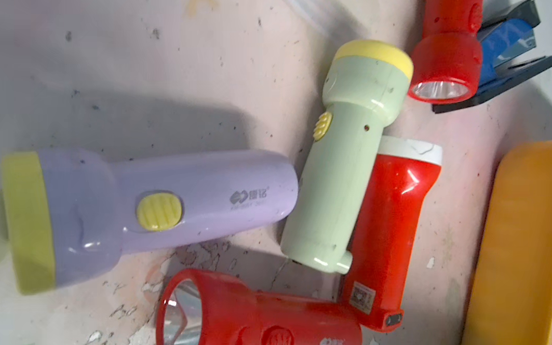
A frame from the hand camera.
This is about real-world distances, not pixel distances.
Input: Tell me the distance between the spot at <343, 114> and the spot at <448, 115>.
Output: 172 mm.
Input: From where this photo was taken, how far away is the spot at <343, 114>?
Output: 201 mm.
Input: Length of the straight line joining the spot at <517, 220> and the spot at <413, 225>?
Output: 180 mm.
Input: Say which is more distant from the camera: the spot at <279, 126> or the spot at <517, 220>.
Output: The spot at <517, 220>.
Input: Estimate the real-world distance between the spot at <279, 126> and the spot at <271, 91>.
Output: 20 mm.
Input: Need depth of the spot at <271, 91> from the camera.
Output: 203 mm.
